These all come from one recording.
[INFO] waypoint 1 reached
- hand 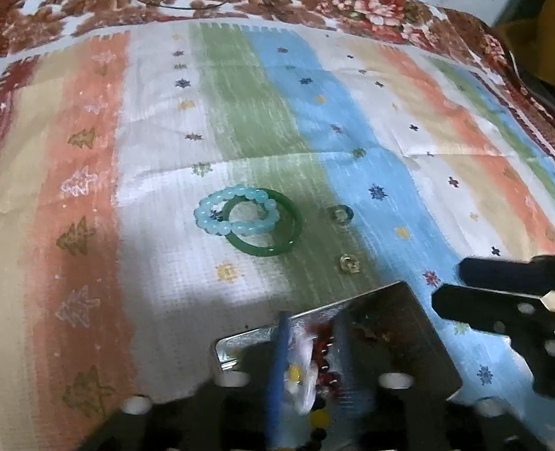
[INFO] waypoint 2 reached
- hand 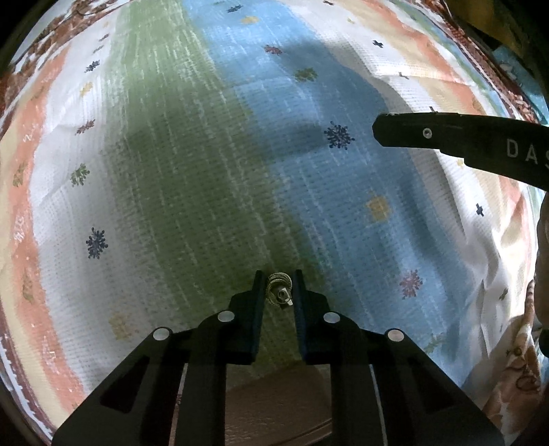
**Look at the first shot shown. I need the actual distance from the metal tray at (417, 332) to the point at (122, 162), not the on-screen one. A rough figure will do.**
32 cm

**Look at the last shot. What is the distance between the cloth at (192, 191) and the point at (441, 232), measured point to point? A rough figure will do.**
19 cm

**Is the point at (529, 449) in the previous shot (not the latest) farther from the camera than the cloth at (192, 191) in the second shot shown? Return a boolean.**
false

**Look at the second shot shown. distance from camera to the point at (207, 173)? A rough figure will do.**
12 cm

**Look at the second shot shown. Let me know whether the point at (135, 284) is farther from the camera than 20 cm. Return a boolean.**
false

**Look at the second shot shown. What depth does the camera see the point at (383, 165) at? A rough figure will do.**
14 cm

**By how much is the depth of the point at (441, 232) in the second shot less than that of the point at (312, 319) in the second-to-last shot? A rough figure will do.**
5 cm

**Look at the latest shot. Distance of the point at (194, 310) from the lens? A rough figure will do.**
11 cm

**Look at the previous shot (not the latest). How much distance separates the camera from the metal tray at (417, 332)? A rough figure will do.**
20 cm

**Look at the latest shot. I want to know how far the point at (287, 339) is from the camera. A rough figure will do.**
12 cm

